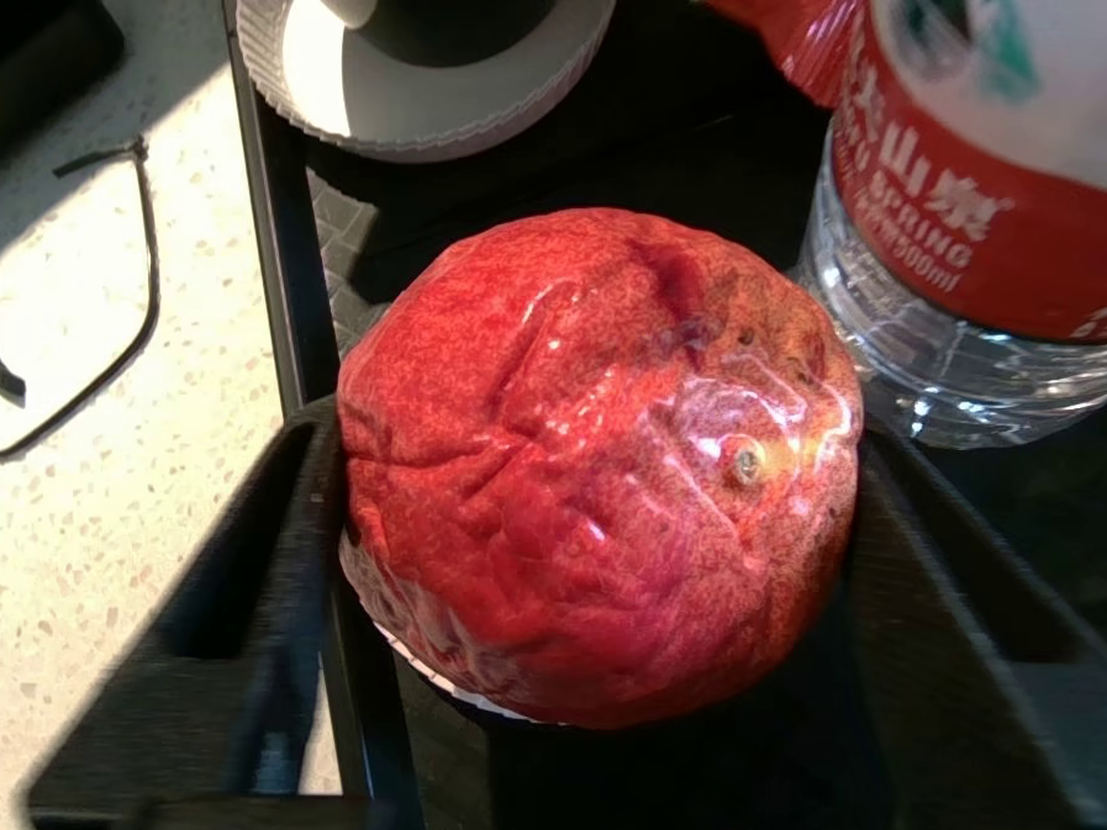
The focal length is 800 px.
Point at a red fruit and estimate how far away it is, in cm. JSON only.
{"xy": [601, 402], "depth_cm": 8.5}
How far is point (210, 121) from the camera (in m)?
0.233
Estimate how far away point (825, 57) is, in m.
0.166
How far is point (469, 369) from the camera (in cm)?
9.0
